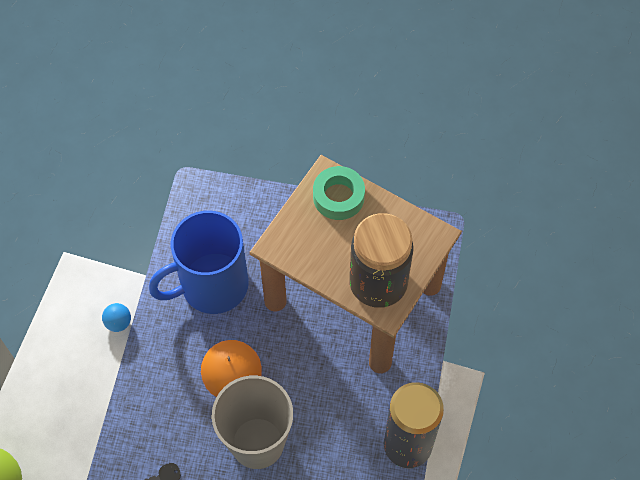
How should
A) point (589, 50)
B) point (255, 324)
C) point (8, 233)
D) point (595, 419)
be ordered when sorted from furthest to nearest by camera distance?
point (589, 50), point (8, 233), point (595, 419), point (255, 324)

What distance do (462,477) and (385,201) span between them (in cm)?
86.9

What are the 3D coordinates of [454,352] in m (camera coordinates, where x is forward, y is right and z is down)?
(2.035, 0.242, 0.203)

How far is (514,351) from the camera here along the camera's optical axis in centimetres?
203.6

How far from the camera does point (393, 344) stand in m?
1.201

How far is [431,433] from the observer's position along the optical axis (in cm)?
111.4

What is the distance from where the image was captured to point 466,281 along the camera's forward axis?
2098 mm

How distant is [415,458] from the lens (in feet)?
3.872

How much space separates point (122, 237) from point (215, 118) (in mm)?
313

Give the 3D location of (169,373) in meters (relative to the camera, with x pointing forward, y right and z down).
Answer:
(1.267, -0.169, 0.150)

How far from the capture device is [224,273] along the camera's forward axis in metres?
1.212

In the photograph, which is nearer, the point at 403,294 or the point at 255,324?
the point at 403,294

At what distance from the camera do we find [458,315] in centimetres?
206.7

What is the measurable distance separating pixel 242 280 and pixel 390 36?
1198 millimetres

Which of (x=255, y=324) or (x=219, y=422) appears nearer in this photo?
(x=219, y=422)

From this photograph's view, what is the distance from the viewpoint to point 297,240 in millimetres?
1189

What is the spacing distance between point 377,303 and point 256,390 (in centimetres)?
16.0
